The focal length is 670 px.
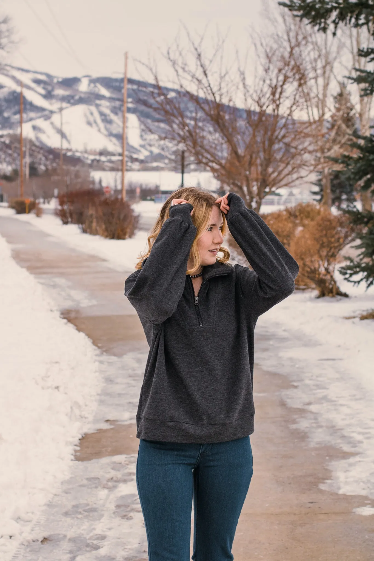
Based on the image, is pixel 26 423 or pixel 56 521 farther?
pixel 26 423

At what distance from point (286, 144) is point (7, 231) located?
68.0 ft

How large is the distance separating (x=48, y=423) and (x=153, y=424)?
10.6 feet

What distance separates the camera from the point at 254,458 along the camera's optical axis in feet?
16.3

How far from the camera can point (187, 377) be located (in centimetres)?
232

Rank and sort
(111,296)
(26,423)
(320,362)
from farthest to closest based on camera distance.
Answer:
(111,296) > (320,362) > (26,423)

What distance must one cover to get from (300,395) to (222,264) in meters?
4.25

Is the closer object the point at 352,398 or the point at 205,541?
the point at 205,541

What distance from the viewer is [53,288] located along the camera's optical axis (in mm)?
13453

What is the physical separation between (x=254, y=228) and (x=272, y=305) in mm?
294

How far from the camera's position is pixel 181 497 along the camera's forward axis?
7.42ft

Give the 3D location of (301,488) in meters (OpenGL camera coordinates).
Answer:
(0.76, -1.37, -4.41)

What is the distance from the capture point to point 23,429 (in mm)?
4965

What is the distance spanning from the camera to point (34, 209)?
6006 cm

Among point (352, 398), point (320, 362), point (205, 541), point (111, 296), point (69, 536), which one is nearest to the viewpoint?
point (205, 541)

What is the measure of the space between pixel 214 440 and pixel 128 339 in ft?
22.8

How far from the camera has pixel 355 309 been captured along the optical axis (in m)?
11.0

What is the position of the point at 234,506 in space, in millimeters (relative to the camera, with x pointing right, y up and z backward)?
(169, -799, -2361)

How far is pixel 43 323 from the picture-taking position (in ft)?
29.6

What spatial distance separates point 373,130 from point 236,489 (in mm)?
38685

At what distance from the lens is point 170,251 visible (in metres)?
2.38

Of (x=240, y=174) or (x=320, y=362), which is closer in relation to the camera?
(x=320, y=362)

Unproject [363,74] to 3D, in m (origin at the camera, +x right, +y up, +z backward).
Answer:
(2.57, 3.01, -9.74)
